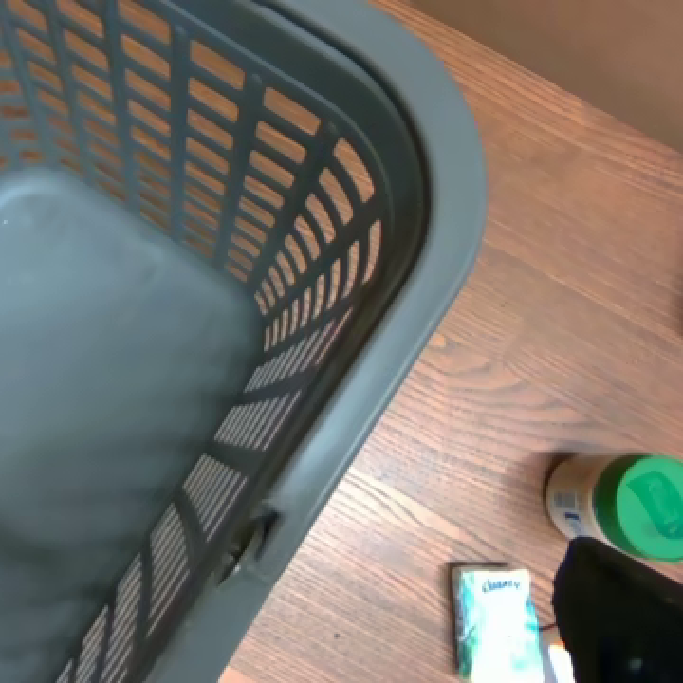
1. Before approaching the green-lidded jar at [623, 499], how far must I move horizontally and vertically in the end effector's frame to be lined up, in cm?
It's 22.5 cm right and 18.4 cm down in the gripper's frame.
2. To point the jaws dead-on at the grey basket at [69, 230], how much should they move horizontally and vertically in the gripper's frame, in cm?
The sideways and vertical offset from the gripper's axis to the grey basket at [69, 230] is 13.8 cm left and 4.8 cm down.
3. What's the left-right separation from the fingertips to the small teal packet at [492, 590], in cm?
Looks like 15.7 cm right.
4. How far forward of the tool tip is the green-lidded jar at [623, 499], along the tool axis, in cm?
Approximately 23.0 cm.
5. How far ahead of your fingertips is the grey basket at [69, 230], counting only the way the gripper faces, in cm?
About 35.5 cm, forward only.
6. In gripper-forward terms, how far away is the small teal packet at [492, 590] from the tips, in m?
Still 0.232 m.
